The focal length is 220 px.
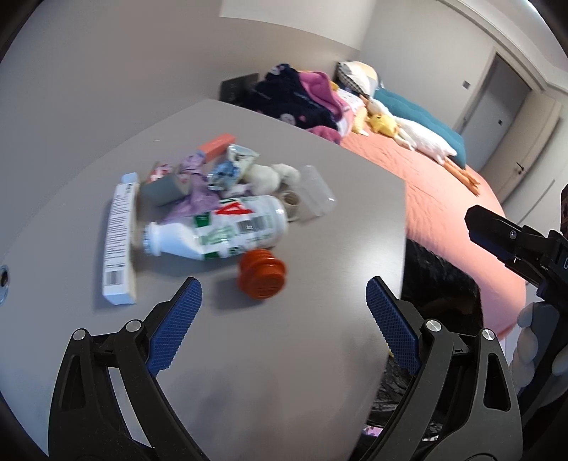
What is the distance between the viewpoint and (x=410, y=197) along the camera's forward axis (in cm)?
89.6

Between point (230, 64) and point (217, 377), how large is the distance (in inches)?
24.47

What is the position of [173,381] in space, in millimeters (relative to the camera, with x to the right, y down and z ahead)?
(-93, 130, 130)

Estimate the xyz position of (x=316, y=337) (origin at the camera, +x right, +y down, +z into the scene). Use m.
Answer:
(0.029, 0.105, 0.185)

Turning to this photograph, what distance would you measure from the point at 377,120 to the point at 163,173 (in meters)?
1.419

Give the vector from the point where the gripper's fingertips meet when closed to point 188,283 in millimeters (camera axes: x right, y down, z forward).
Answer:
(-47, -7, -34)

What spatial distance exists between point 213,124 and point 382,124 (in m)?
1.241

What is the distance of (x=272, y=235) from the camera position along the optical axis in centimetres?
21.4

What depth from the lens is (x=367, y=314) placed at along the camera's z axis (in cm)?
20.9

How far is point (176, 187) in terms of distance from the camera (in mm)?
204

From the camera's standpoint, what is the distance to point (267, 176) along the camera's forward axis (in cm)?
26.9

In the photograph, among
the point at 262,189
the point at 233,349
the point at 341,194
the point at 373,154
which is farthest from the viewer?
the point at 373,154

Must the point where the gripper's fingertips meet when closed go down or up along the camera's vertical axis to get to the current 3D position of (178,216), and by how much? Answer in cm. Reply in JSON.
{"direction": "up", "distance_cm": 4.4}

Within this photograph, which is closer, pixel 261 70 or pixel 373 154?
pixel 261 70

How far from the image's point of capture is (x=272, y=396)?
5.62 inches

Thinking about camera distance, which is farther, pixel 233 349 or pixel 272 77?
pixel 272 77

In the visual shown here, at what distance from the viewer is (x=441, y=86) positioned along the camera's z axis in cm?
175.6

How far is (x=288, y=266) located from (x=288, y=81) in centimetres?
51.2

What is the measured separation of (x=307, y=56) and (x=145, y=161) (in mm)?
940

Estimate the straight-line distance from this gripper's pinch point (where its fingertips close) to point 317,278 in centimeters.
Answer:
10.3

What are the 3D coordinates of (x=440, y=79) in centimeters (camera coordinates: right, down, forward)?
(190.0, -179.4, 170.5)

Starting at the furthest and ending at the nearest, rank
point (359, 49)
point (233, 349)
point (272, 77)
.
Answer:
1. point (359, 49)
2. point (272, 77)
3. point (233, 349)

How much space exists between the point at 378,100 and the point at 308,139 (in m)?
1.414

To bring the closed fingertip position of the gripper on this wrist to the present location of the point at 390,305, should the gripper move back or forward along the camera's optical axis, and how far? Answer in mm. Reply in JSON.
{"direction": "back", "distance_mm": 50}

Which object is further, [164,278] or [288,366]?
[164,278]

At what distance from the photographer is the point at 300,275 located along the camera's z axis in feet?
0.731

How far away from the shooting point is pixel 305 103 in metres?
0.519
